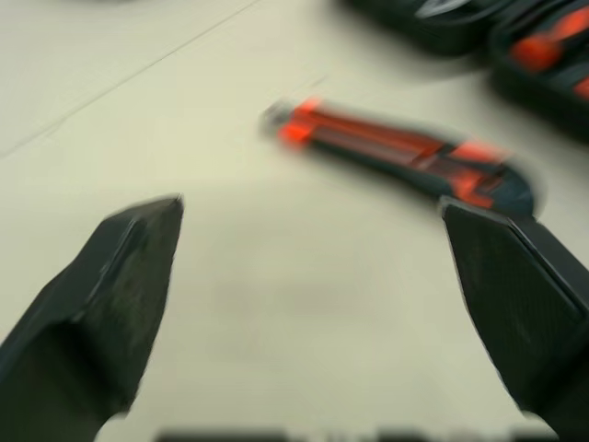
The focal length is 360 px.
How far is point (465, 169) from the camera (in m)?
0.179
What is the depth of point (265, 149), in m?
0.228
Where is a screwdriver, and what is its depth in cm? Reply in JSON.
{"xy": [469, 170], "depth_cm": 17.8}
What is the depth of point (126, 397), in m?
0.067
